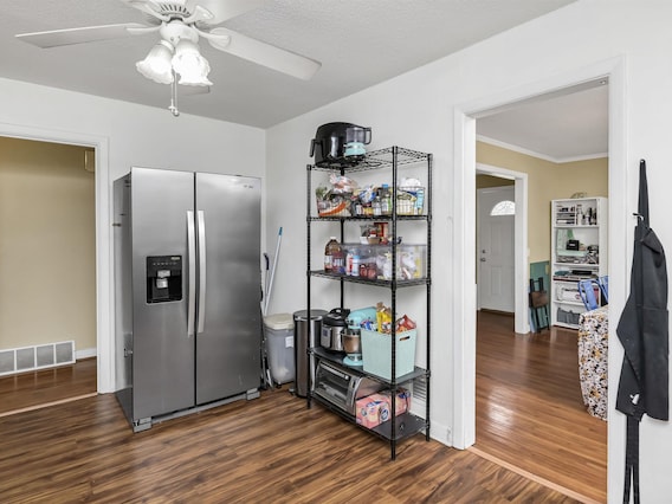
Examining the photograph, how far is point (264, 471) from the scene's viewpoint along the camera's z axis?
2394mm

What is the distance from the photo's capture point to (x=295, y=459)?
2.51m

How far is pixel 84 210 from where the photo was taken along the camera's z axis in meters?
4.54

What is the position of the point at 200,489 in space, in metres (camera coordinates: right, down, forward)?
(-0.74, 1.30, 2.24)

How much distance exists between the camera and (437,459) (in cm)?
247

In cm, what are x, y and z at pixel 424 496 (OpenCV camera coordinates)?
(47, 130, 213)

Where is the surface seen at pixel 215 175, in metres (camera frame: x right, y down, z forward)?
(-0.95, -0.60, 3.22)

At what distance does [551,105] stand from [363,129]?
78.4 inches

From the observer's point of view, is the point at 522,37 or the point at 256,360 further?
the point at 256,360

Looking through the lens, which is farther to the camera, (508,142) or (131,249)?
(508,142)

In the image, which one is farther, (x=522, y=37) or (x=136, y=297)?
(x=136, y=297)

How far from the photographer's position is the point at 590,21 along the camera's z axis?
192 centimetres

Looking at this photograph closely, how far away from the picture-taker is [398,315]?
9.74 feet

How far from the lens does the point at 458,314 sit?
8.44 feet

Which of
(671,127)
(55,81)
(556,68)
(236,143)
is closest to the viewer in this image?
(671,127)

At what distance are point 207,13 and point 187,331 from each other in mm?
2287

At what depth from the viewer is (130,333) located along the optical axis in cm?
301

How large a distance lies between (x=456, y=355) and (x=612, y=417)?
35.3 inches

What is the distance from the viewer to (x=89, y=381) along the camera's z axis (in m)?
3.89

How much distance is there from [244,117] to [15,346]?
10.6 feet

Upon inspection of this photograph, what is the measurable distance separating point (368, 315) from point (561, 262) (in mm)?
4407

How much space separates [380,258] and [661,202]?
152cm

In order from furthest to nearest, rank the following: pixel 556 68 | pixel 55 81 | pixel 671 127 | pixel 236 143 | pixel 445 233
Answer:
pixel 236 143
pixel 55 81
pixel 445 233
pixel 556 68
pixel 671 127
